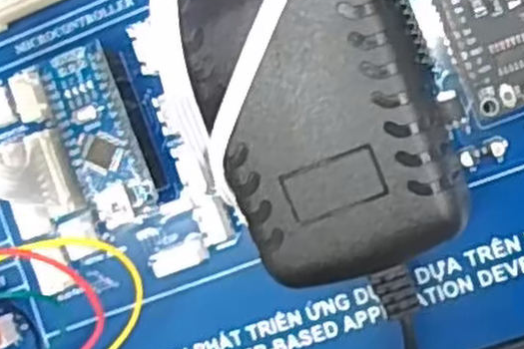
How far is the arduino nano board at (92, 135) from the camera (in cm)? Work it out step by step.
Opposite edges: (63, 52), (131, 224)
Real span: about 4.8 cm
Span in pixels = sqrt((131 - 63)^2 + (224 - 52)^2) = 185 px
Focal length: about 790 px
Depth = focal length * real span / span in pixels = 790 * 4.8 / 185 = 20.5 cm
